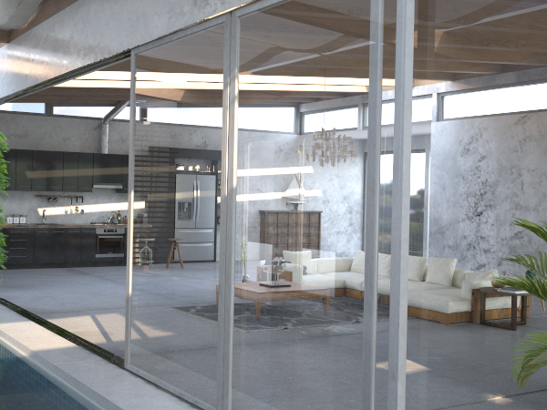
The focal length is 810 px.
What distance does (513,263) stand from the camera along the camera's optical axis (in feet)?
11.0

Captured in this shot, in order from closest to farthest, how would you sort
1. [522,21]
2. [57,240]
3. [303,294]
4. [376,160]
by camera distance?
[522,21] < [376,160] < [303,294] < [57,240]

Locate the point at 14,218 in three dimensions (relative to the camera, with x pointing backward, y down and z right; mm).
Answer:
(-16140, 256, -5024)

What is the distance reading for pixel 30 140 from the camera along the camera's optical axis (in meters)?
16.4

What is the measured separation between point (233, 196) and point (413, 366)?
6.32 ft

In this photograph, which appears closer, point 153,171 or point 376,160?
point 376,160

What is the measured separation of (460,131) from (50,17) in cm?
665

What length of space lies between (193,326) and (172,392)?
24.8 inches

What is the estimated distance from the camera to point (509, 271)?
3.37 metres

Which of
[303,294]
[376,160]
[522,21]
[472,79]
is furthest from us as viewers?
[303,294]

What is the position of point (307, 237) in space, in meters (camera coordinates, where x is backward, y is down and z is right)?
(-4.58, 0.18, 0.20)

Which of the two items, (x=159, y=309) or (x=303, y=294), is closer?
(x=303, y=294)

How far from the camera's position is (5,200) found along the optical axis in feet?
53.2

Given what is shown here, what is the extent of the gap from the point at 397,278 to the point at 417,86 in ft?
3.09

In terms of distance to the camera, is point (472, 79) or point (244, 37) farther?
point (244, 37)

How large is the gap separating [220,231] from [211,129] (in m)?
0.73

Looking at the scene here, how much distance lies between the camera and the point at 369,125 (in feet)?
13.4

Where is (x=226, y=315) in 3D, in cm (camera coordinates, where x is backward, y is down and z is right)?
(-541, 74, -31)

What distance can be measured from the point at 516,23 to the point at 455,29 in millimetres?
376

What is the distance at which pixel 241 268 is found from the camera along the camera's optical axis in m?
5.26

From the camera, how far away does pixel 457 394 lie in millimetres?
3632

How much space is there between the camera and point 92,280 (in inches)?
554

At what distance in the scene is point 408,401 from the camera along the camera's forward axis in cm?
392
